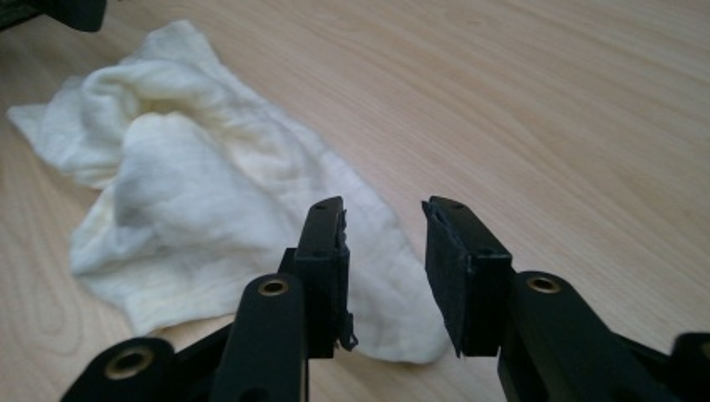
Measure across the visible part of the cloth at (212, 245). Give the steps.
Physical size ≈ 12.8 cm
Edges: (133, 330), (317, 136)
Size in the image = sqrt((317 - 133)^2 + (330 - 136)^2) = 267 px
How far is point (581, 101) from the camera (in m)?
0.215
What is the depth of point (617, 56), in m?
0.236
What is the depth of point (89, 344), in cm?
15.0
